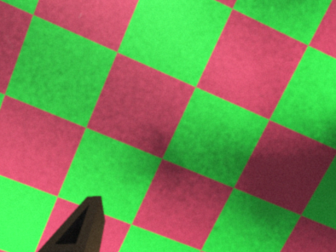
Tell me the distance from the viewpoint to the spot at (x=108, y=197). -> 0.252 metres.
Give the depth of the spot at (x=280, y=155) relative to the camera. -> 0.243 metres.
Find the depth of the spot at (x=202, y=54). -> 0.228 metres.
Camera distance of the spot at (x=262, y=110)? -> 0.236 metres.
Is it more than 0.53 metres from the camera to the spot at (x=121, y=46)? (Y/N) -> N.
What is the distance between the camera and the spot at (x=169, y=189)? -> 0.250 metres.
